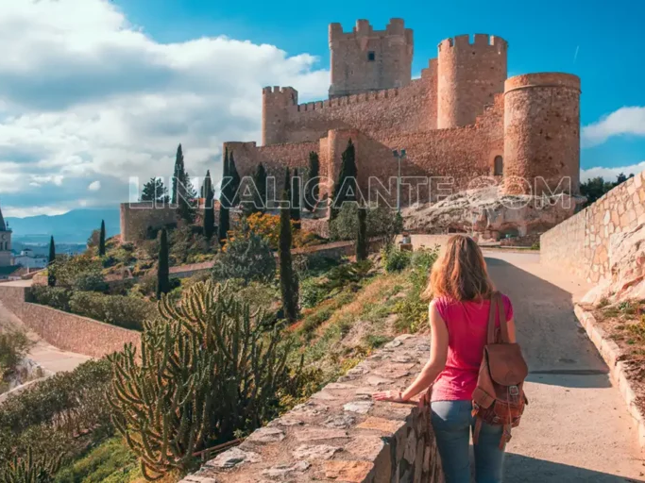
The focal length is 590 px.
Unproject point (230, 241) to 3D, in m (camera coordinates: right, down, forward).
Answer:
(-4.18, -0.02, 26.87)

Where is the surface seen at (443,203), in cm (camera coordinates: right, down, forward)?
(572, -181, 2788)

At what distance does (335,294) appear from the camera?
660 inches

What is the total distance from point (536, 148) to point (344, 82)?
21.7 meters

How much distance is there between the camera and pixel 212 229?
37097mm

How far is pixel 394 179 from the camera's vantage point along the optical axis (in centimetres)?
3239

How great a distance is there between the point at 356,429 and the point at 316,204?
1246 inches

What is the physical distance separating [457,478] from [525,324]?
15.6 feet

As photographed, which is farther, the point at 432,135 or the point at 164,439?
the point at 432,135

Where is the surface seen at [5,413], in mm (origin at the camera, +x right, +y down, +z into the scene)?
(-7919, 4301, 14671)

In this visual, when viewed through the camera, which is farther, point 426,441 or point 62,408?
point 62,408

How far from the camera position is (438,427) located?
2.94m

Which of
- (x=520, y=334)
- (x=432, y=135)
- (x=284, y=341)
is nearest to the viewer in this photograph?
(x=520, y=334)

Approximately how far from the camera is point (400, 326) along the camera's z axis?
833cm

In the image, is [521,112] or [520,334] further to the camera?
[521,112]

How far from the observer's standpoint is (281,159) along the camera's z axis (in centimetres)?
3802

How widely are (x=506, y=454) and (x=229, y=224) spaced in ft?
108

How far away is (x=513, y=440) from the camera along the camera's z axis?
4322 millimetres

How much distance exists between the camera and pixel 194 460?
4644mm

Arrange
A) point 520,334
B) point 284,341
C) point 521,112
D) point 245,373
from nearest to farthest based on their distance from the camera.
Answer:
point 245,373, point 520,334, point 284,341, point 521,112

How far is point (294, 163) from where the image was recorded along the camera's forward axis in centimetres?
3737

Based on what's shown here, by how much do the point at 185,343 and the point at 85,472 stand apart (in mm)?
6896

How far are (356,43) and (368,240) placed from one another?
2083 centimetres
